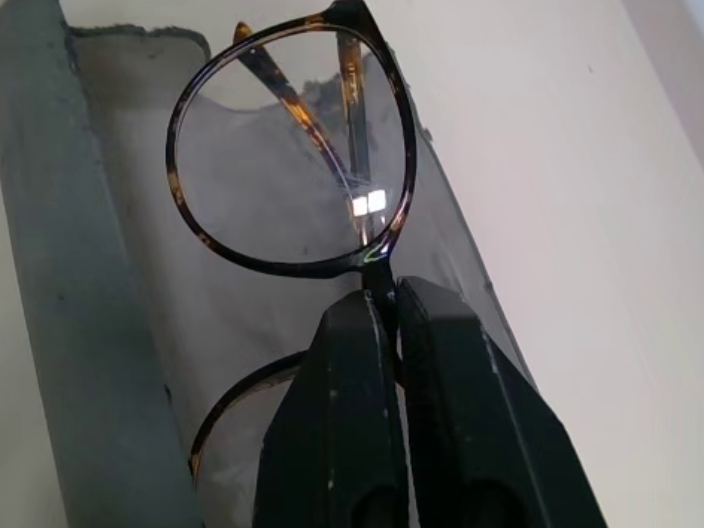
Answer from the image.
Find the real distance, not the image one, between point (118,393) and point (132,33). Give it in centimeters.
8 centimeters
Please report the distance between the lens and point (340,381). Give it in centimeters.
7 centimeters
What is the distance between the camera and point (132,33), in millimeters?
124 millimeters
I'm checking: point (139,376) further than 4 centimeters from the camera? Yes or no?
Yes
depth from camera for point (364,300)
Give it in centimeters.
9 centimeters
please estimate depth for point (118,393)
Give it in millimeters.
92 millimeters
